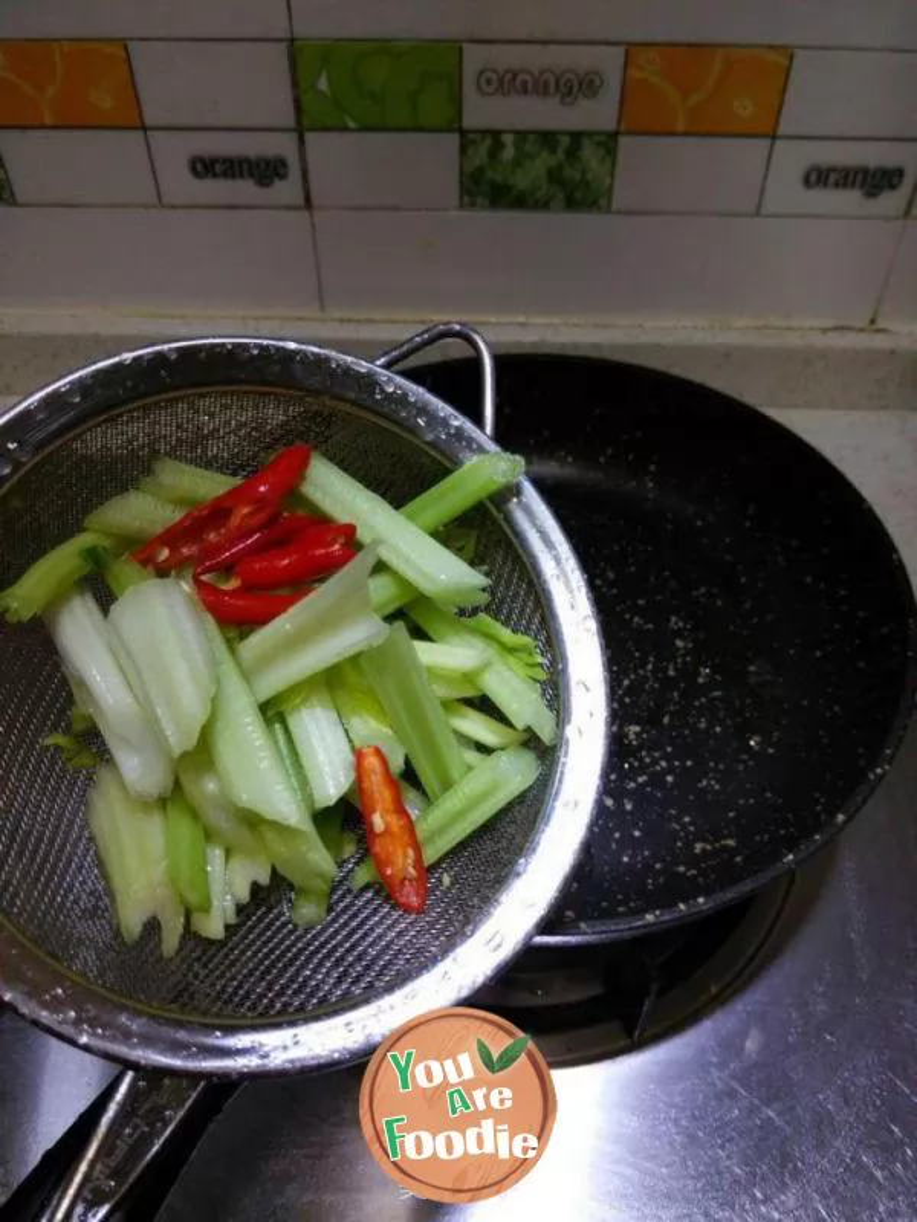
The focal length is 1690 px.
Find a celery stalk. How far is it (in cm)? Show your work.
Pixel: (109, 694)
Edges: (63, 598), (159, 796)
Apparent size = √((159 − 63)² + (796 − 598)²) = 220 px
Actual size ≈ 6.0 cm
Depth = focal length × actual size / apparent size = 1690 × 6.0 / 220 = 46.1 cm
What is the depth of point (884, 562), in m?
0.55
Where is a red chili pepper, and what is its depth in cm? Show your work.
Pixel: (228, 514)
Edges: (145, 564), (311, 457)
Apparent size = √((311 − 145)² + (564 − 457)²) = 197 px
Actual size ≈ 5.6 cm
Depth = focal length × actual size / apparent size = 1690 × 5.6 / 197 = 48.0 cm
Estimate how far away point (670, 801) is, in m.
0.52
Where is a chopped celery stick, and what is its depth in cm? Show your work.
Pixel: (246, 744)
Edges: (200, 613), (275, 822)
Apparent size = √((275 − 200)² + (822 − 613)²) = 222 px
Actual size ≈ 5.9 cm
Depth = focal length × actual size / apparent size = 1690 × 5.9 / 222 = 44.9 cm
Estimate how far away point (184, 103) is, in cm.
55.1
